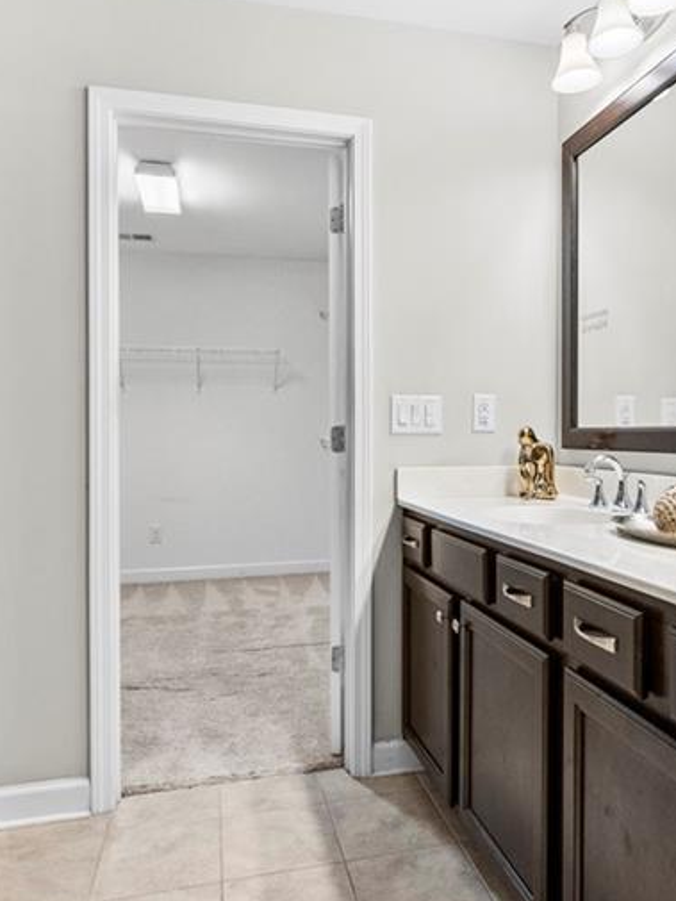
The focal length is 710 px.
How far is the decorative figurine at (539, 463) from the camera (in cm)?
231.5
